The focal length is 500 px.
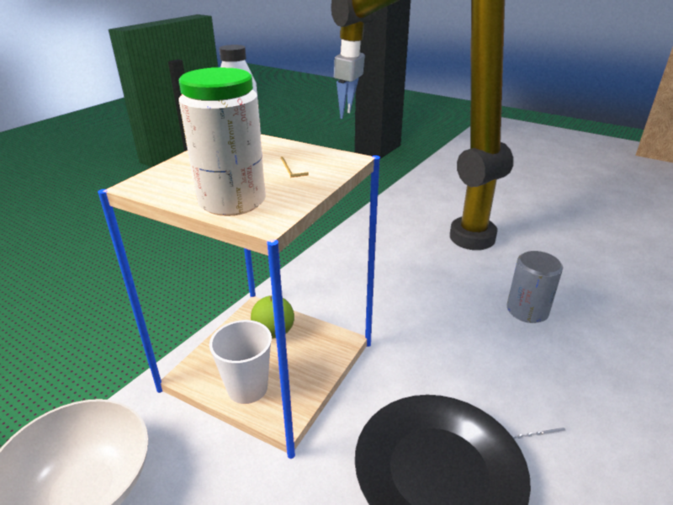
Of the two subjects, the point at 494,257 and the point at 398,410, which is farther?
the point at 494,257

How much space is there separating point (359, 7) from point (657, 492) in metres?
1.079

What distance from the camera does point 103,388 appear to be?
1.932 meters

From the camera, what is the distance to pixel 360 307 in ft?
3.023

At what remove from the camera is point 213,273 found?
100.98 inches

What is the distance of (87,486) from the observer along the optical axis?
625 mm

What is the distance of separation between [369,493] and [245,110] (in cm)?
46.1

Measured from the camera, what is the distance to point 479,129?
96.9cm

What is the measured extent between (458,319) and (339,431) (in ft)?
1.043

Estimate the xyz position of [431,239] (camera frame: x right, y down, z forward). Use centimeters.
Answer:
(21.4, -2.9, 112.0)

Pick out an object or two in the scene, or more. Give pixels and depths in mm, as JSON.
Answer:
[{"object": "can", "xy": [534, 286], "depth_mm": 838}, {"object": "jar", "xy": [223, 140], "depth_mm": 474}, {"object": "cup", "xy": [239, 347], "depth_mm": 736}]

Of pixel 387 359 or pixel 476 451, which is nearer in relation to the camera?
pixel 476 451

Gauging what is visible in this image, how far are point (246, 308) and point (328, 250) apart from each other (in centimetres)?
26.1

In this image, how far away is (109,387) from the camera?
1935mm

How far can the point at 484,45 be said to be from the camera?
0.904 m

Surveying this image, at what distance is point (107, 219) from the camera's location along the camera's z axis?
0.590 meters

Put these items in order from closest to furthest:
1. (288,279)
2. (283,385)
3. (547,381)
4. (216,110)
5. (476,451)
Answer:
(216,110)
(283,385)
(476,451)
(547,381)
(288,279)

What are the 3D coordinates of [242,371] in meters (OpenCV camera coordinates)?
(-0.125, 0.159, 0.665)
